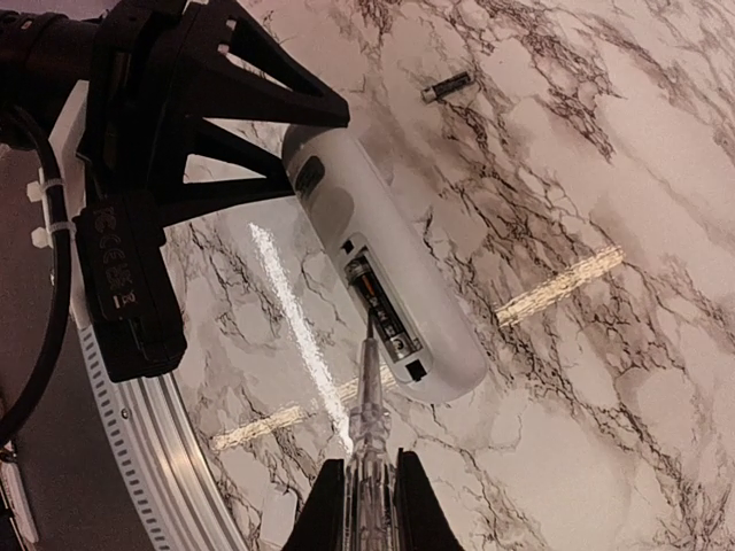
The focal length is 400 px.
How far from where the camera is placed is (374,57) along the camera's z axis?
29.1cm

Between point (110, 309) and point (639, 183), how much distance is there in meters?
0.29

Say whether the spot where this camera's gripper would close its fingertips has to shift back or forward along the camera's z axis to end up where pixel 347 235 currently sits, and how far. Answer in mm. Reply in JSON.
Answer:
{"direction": "forward", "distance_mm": 63}

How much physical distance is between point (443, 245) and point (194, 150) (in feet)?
0.54

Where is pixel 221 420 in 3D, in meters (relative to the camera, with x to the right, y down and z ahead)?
(-0.111, 0.119, 0.292)

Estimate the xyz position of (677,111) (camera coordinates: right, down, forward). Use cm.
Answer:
(23.8, -12.0, 21.2)

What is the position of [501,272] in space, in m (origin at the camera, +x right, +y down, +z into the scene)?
(0.091, 0.000, 0.243)

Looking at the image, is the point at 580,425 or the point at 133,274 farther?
the point at 580,425

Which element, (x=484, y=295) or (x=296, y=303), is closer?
(x=484, y=295)

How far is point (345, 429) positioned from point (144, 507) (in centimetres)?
24.6

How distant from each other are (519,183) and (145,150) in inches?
8.72

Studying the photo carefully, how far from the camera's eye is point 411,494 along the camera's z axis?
0.07 meters

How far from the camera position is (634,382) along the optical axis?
206 millimetres

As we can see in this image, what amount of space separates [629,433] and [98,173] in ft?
1.05

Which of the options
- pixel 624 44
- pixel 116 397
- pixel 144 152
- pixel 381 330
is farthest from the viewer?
pixel 116 397

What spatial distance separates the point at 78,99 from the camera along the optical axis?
0.320ft

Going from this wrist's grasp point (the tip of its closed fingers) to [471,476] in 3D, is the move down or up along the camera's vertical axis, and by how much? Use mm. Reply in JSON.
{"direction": "down", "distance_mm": 84}

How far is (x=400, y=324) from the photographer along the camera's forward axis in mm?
148

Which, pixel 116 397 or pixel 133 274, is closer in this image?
pixel 133 274

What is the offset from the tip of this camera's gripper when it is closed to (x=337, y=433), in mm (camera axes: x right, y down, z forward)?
(-17, 61, 168)

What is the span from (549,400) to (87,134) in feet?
0.91

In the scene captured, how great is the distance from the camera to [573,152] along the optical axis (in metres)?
0.24

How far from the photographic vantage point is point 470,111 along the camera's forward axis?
26.2 centimetres

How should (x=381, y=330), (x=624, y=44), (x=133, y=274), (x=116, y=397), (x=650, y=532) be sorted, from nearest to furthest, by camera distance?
(x=133, y=274) < (x=381, y=330) < (x=650, y=532) < (x=624, y=44) < (x=116, y=397)

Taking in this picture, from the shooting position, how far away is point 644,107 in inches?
8.70

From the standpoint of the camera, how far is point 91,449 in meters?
0.34

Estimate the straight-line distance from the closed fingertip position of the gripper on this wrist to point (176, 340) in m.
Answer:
0.06
